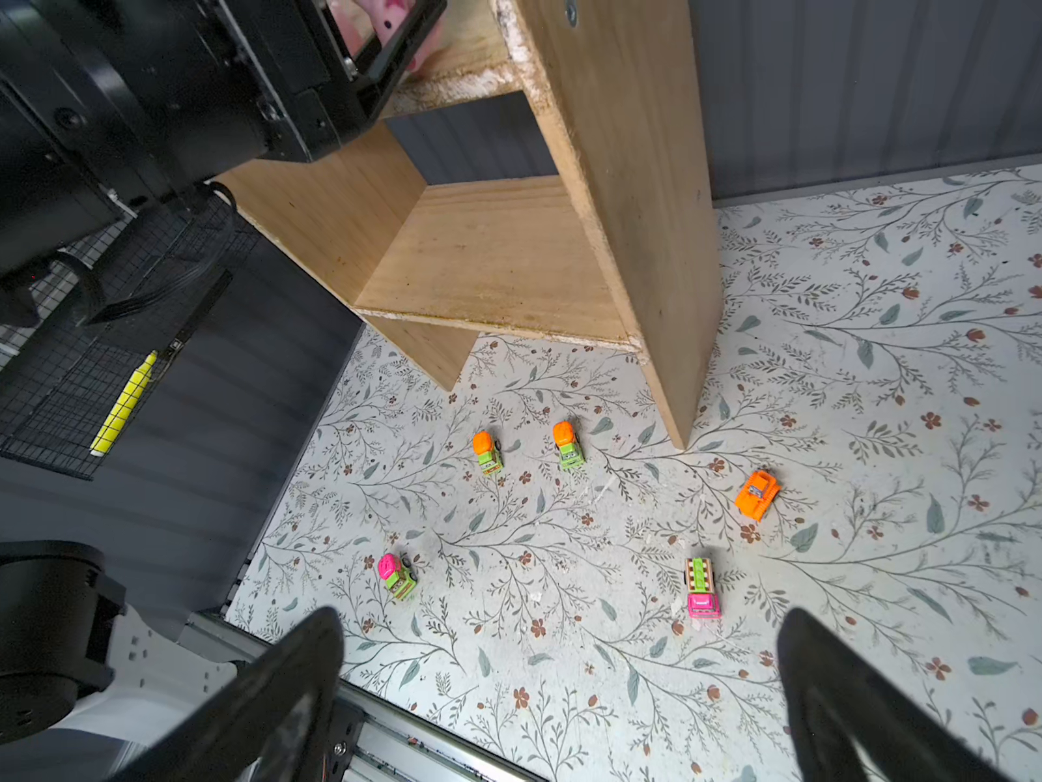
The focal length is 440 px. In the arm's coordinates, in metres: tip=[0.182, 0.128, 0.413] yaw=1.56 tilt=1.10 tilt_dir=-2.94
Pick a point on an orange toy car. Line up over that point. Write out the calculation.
Orange toy car: pixel (759, 490)
Going straight down, the gripper lands at: (723, 676)
Offset right in the picture ~ 0.068 m
Offset up in the picture ~ 0.147 m
Picture right, in the arm's axes = (cos(yaw), sin(yaw)) = (cos(1.56), sin(1.56)) = (0.011, 1.000)
Picture up, in the arm's axes = (-sin(yaw), cos(yaw)) = (-1.000, 0.011)
Move = offset right * picture right + offset up * picture up = 0.068 * (0.011, 1.000) + 0.147 * (-1.000, 0.011) = (-0.146, 0.070) m
Goal = tip + move = (0.182, 0.128) + (-0.146, 0.070) = (0.036, 0.198) m
Length of the move = sqrt((-0.146)**2 + 0.070**2) = 0.162 m
Lined up before moving (within 0.02 m)? 0.162 >= 0.02, so no
